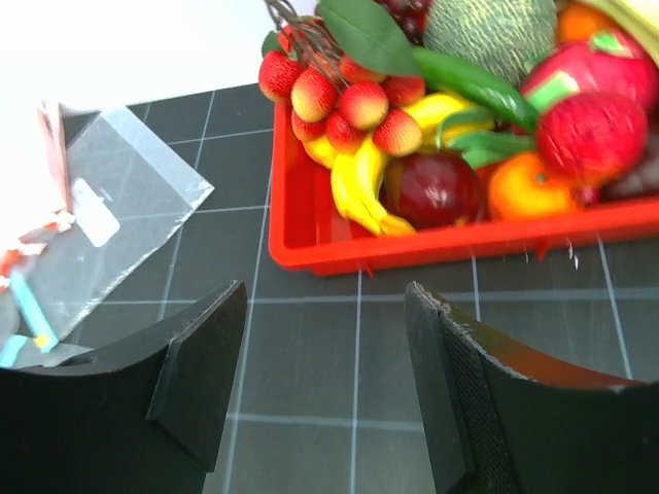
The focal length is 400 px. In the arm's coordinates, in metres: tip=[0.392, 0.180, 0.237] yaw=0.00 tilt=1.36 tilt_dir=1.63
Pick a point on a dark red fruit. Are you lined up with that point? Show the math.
Dark red fruit: at (434, 190)
Where the gripper would land if lowered vertically: (396, 384)
Gap right in the image ≈ 0.049 m
Gap up in the image ≈ 0.134 m
Image right, in the arm's axes = (cos(yaw), sin(yaw)) = (cos(0.00), sin(0.00)) = (1.000, 0.000)
Image up, in the arm's axes = (-sin(yaw), cos(yaw)) = (0.000, 1.000)
Move = gap right × image right + gap up × image up = 0.049 × (1.000, 0.000) + 0.134 × (0.000, 1.000) = (0.049, 0.134) m
Goal = tip + move = (0.392, 0.180) + (0.049, 0.134) = (0.441, 0.314) m
Distance to move = √(0.049² + 0.134²) = 0.143 m
Lined up (within 0.02 m)? 0.143 ≥ 0.02, so no
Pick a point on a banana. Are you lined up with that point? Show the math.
Banana: at (355, 197)
Where the gripper would land if lowered vertically: (396, 384)
Gap right in the image ≈ -0.018 m
Gap up in the image ≈ 0.150 m
Image right, in the arm's axes = (cos(yaw), sin(yaw)) = (cos(0.00), sin(0.00)) = (1.000, 0.000)
Image up, in the arm's axes = (-sin(yaw), cos(yaw)) = (0.000, 1.000)
Move = gap right × image right + gap up × image up = -0.018 × (1.000, 0.000) + 0.150 × (0.000, 1.000) = (-0.018, 0.150) m
Goal = tip + move = (0.392, 0.180) + (-0.018, 0.150) = (0.374, 0.330) m
Distance to move = √((-0.018)² + 0.150²) = 0.151 m
Lined up (within 0.02 m)? 0.151 ≥ 0.02, so no
